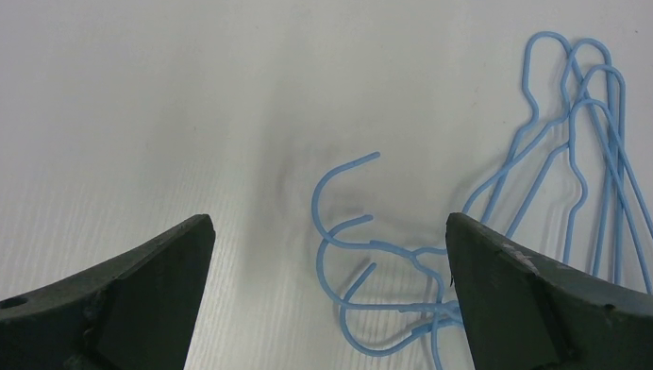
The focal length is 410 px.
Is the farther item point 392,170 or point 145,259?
point 392,170

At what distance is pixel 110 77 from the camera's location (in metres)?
0.27

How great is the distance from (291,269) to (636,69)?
0.32 meters

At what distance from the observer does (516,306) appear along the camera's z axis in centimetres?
9.5

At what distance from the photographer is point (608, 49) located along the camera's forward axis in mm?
317

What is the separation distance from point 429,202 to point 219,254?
0.482ft

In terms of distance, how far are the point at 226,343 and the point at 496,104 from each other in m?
0.25

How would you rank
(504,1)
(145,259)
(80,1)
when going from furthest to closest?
(504,1)
(80,1)
(145,259)

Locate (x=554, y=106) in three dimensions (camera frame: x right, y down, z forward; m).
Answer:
(0.175, -0.060, 0.306)

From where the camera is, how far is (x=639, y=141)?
0.31 m

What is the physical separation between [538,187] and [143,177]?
277mm

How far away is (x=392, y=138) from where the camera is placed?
288 mm

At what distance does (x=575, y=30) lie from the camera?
0.32 m

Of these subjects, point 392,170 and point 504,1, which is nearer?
point 392,170

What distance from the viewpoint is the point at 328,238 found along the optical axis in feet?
0.90

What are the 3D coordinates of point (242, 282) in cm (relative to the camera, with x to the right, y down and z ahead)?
(-5.4, 6.3, 26.6)

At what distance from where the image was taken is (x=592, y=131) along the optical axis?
1.009 ft
